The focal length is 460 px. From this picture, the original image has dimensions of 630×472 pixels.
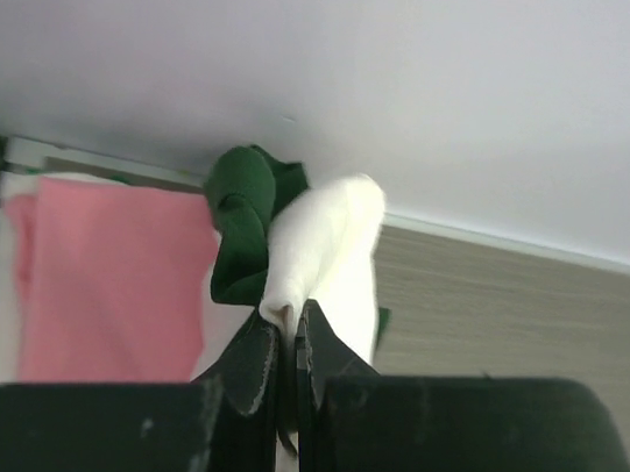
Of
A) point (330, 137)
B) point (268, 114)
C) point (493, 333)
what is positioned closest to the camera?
point (268, 114)

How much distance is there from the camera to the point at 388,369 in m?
0.427

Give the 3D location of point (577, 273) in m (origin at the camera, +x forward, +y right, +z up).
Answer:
(0.576, 0.328, -0.048)

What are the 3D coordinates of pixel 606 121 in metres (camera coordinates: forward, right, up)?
(0.295, 0.185, 0.073)

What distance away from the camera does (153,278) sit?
0.933ft

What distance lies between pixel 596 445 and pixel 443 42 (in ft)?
0.763

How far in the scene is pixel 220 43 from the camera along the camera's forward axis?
235 millimetres

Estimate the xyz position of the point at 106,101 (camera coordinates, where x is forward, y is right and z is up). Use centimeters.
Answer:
(28.8, -13.3, 8.5)

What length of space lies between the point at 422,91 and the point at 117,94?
185mm

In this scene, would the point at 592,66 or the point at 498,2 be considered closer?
the point at 498,2

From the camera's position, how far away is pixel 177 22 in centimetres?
22.2

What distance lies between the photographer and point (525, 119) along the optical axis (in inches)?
11.59

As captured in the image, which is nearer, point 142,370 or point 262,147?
point 142,370

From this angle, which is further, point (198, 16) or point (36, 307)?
point (36, 307)

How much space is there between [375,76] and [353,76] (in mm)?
12

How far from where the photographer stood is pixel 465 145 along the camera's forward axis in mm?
331

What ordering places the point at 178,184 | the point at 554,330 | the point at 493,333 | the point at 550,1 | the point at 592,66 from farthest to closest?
the point at 554,330 → the point at 493,333 → the point at 178,184 → the point at 592,66 → the point at 550,1

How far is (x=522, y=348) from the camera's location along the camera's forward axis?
504 millimetres

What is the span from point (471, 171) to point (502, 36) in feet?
0.508

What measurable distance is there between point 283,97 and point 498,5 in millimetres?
126

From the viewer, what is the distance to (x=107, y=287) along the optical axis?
27.1cm

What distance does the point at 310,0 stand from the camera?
8.18 inches

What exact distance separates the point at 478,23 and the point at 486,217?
0.920ft
